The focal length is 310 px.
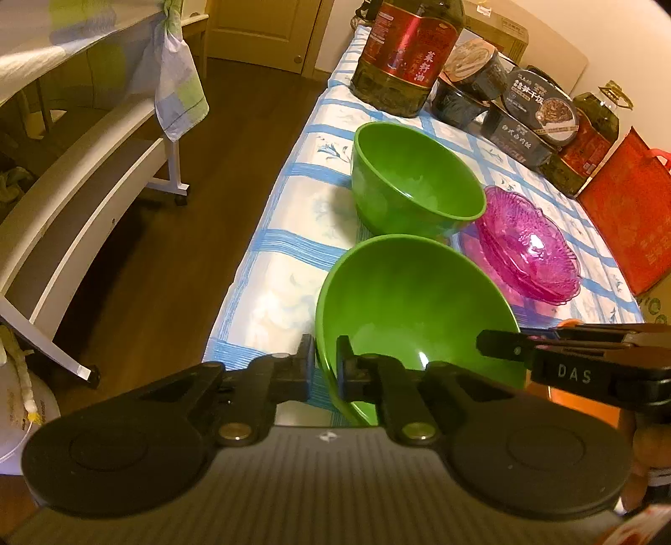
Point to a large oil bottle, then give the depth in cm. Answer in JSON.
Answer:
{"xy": [409, 55], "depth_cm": 44.5}

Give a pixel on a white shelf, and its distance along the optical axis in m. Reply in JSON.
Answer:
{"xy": [84, 197], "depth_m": 0.488}

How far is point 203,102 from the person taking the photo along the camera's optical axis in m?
0.664

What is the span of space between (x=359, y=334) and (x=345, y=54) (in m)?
0.859

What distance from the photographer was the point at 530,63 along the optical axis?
4.196 feet

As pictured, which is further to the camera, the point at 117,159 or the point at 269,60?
the point at 269,60

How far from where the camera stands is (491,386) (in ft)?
0.252

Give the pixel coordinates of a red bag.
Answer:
(629, 210)

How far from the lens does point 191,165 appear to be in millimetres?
1006

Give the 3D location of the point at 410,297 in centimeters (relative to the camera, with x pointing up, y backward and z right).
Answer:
(-2.4, -22.4, 6.1)

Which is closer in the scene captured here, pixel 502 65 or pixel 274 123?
pixel 502 65

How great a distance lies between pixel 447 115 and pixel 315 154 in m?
0.389

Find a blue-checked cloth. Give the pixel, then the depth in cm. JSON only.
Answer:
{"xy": [289, 235], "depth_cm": 28.3}

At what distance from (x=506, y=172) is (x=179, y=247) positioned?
839mm

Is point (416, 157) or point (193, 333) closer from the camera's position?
point (416, 157)

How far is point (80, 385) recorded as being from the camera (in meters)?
0.509

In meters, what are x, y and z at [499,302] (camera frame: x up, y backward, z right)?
(-0.027, -0.198, 0.123)

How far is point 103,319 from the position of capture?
0.623 metres

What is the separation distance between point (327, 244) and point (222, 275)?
1.913ft

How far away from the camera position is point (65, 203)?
1.302ft

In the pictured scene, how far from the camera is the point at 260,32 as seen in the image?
150.0 centimetres
